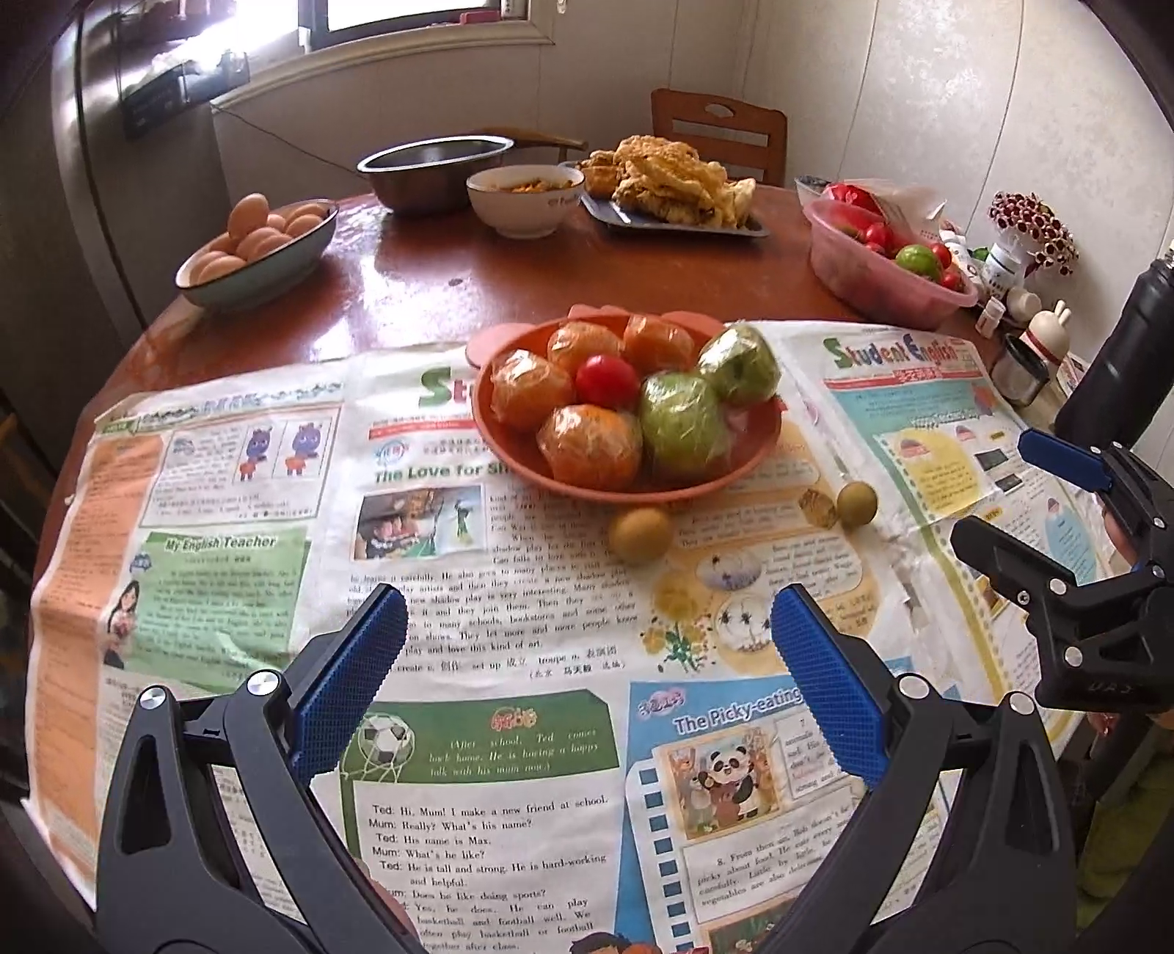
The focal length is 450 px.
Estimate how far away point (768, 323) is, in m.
0.32
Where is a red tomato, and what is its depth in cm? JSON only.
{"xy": [605, 379], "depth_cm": 20.9}
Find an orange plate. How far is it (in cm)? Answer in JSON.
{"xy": [756, 425], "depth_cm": 22.3}
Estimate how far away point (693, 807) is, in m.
0.13
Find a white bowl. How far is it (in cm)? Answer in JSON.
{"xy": [511, 213], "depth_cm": 36.0}
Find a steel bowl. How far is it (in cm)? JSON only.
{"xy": [413, 177], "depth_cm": 37.8}
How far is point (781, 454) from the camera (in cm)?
23.8
